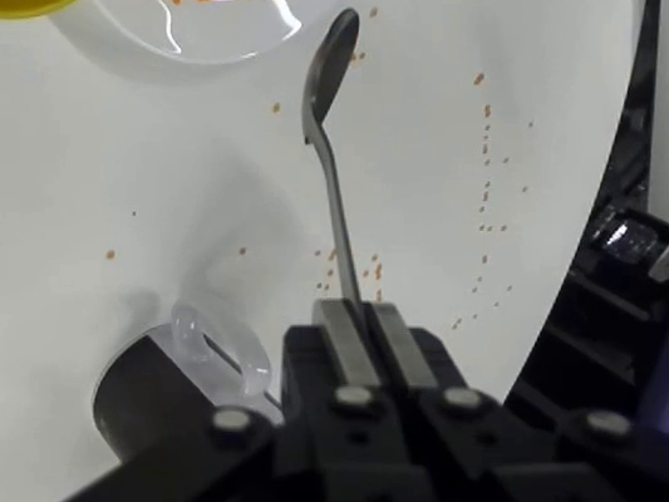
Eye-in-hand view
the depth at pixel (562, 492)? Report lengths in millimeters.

Somewhere near 104 mm.

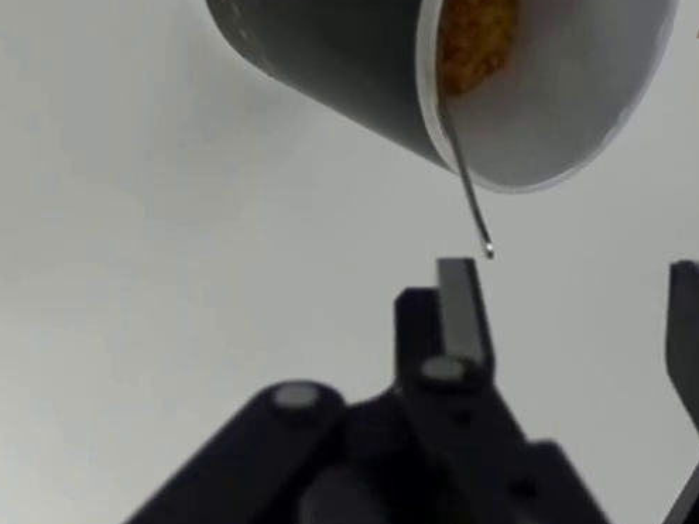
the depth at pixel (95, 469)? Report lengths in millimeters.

Somewhere near 324 mm.

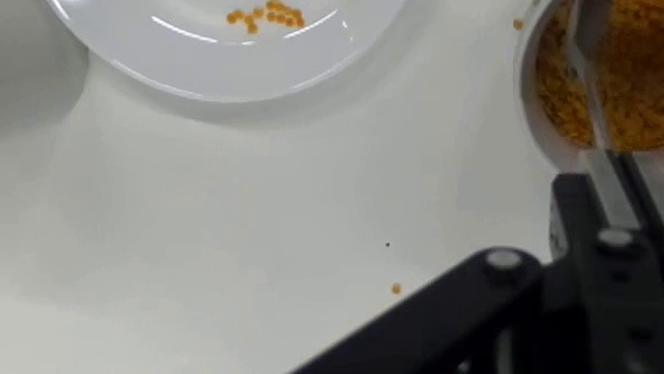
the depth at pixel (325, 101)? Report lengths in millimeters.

Somewhere near 368 mm.

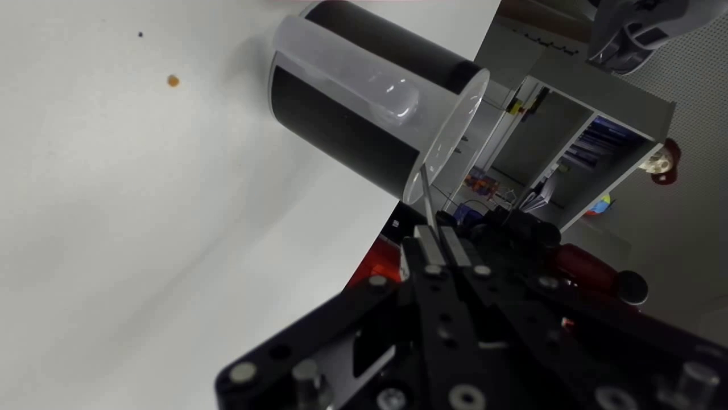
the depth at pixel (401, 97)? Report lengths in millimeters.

Somewhere near 164 mm.

